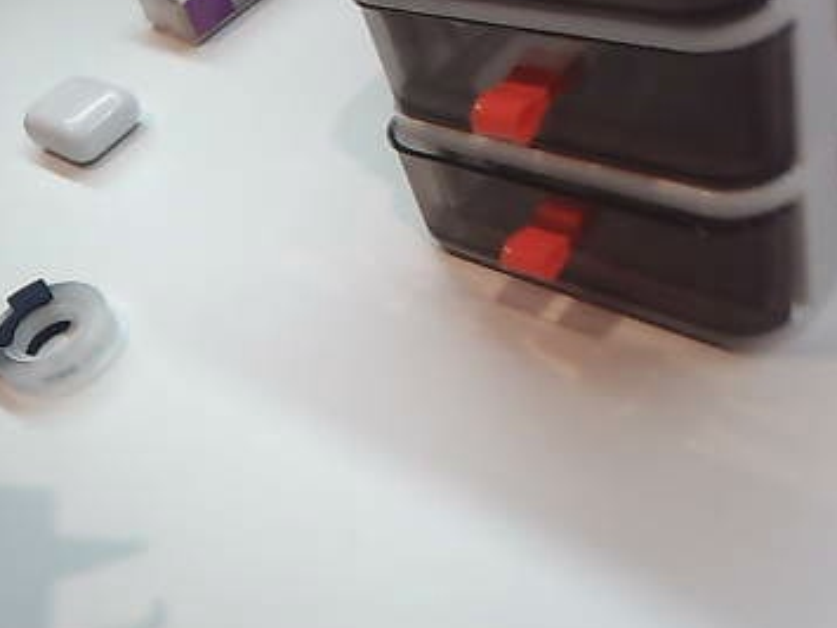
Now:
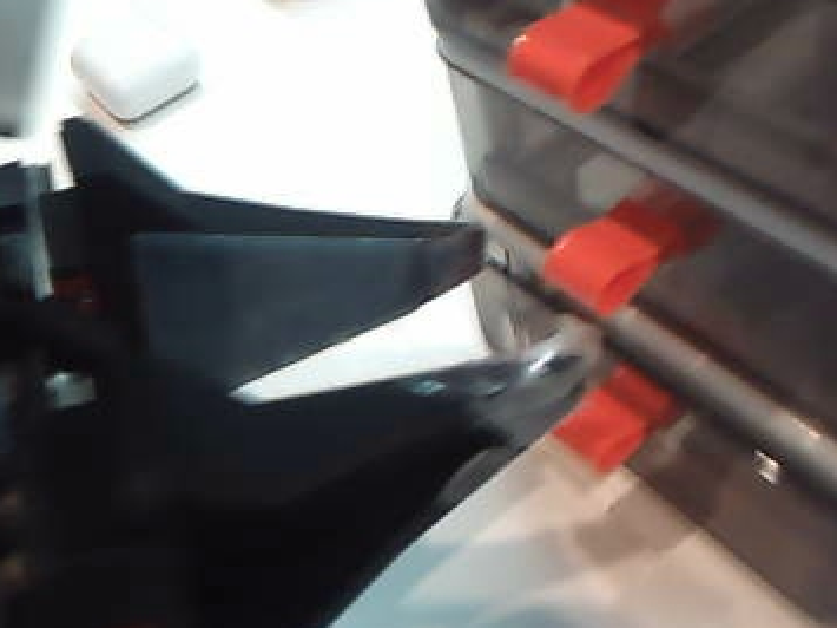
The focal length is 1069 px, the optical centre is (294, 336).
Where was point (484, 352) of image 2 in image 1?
[437, 247]
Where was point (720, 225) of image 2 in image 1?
[585, 56]
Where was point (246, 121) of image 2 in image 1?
[190, 141]
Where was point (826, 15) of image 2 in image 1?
out of view
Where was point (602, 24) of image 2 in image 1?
out of view
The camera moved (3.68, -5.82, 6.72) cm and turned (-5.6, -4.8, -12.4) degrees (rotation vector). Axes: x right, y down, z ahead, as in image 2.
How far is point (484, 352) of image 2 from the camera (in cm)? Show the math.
Match in image 1: (437, 247)
Lens distortion: small
With the camera's turn undone = (437, 247) rotated by (5.6, 4.8, 12.4) degrees = (559, 183)
Disparity in y = 183 - 352 = -169 px
Pixels from centre = 183 - 336 = -153 px
Depth = (focal length · move down - pixels from centre · move ahead) / disparity = (1069 · (-5.82) - (-153) · 6.72) / (-169) = (-6221.58 - (-1028.16)) / (-169) = -5193.42 / (-169) = 30.7 cm
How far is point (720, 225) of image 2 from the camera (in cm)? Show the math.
Match in image 1: (585, 56)
Lens distortion: small
With the camera's turn undone = (585, 56) rotated by (5.6, 4.8, 12.4) degrees = (762, 16)
Disparity in y = 16 - 225 = -209 px
Pixels from centre = 16 - 336 = -320 px
Depth = (focal length · move down - pixels from centre · move ahead) / disparity = (1069 · (-5.82) - (-320) · 6.72) / (-209) = (-6221.58 - (-2150.4)) / (-209) = -4071.18 / (-209) = 19.5 cm
